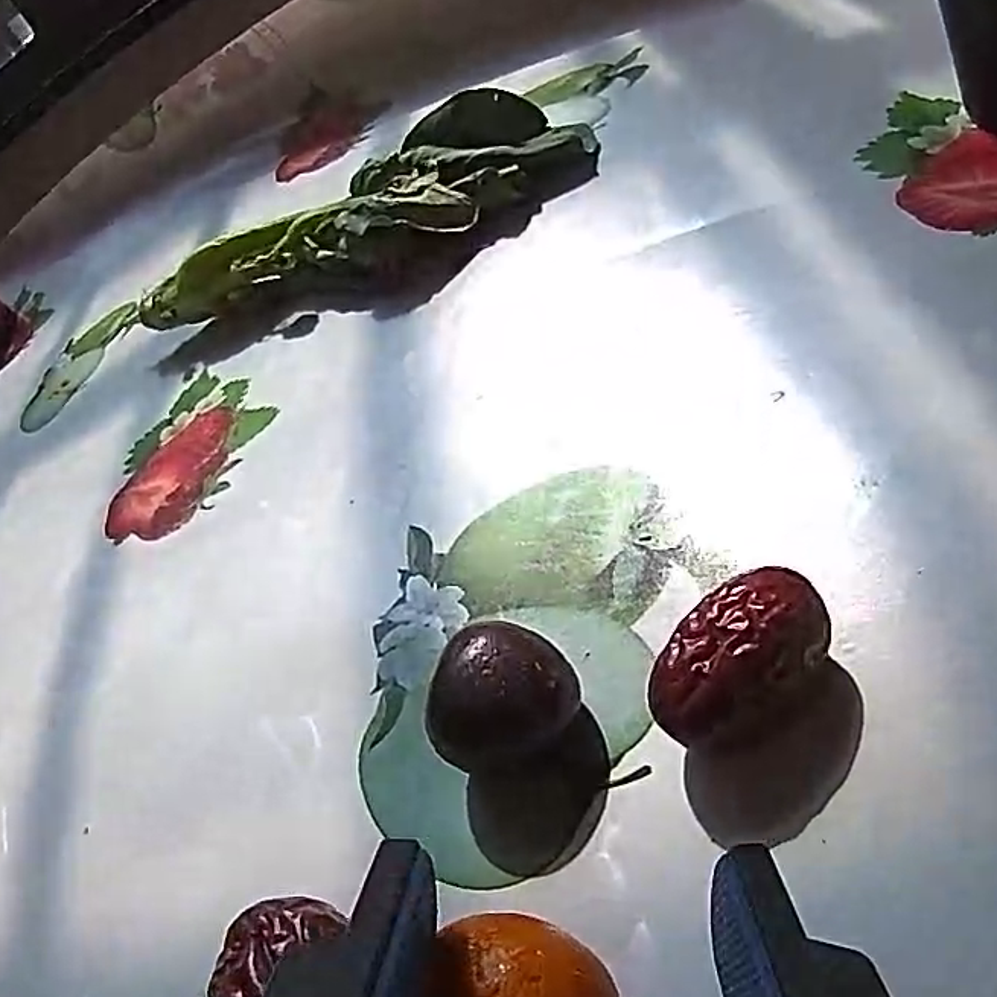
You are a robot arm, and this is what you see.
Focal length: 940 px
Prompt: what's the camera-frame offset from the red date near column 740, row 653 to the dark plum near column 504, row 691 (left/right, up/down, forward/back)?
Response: 3.6 centimetres to the left, then 0.7 centimetres down, then 1.5 centimetres forward

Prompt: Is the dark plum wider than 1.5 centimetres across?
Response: yes

